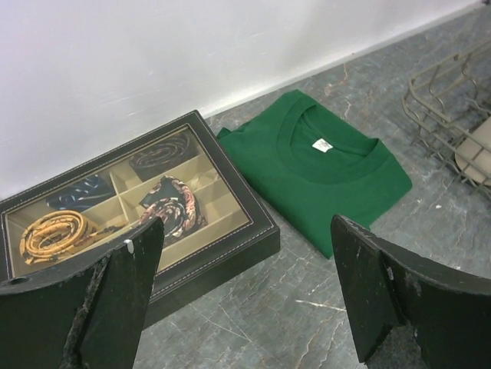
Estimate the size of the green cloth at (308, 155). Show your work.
Physical size: about 26.4 cm
Endpoints: (264, 111), (373, 220)
Apparent size = sqrt((373 - 264)^2 + (220 - 111)^2) = 154 px
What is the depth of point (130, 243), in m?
0.110
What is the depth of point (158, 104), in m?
0.547
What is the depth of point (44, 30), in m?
0.389
